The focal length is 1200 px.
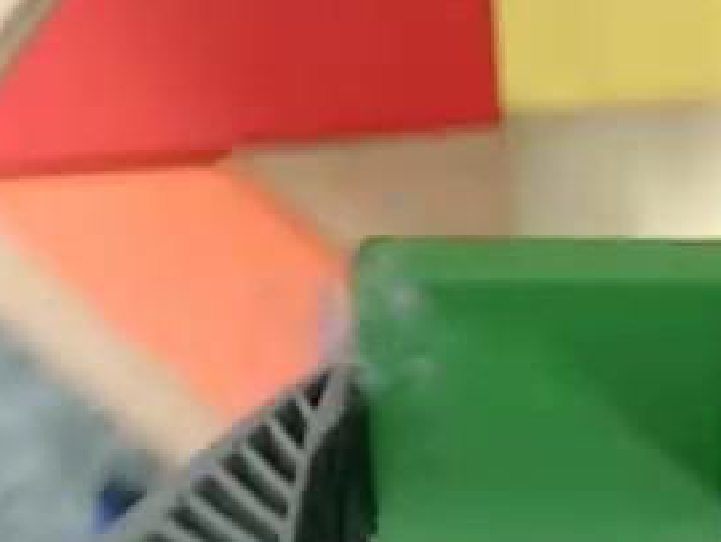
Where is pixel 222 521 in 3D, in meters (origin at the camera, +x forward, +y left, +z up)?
(0.101, 0.011, -0.020)

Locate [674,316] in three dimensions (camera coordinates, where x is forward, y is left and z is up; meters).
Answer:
(0.111, -0.029, -0.004)

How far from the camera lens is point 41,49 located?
15.4cm

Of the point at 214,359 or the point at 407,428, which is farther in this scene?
the point at 214,359

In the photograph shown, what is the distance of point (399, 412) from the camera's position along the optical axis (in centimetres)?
12.0

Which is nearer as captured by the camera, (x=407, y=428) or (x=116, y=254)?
(x=407, y=428)

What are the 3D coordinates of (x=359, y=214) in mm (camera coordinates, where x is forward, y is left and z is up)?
(156, 0, 7)

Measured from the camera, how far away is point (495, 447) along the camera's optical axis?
0.120 m

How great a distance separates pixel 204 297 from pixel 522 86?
0.049 metres

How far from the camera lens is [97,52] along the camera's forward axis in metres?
0.153

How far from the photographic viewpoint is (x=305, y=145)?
0.155 m

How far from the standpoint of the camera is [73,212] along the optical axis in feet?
0.525

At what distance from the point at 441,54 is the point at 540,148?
0.056 ft

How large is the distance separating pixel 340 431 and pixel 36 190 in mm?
66

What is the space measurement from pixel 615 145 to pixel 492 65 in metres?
0.018

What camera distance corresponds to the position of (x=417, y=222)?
0.155 m

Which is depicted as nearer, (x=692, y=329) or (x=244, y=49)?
(x=692, y=329)

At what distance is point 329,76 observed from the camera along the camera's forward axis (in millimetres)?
150

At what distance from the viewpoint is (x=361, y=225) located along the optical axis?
0.156 meters
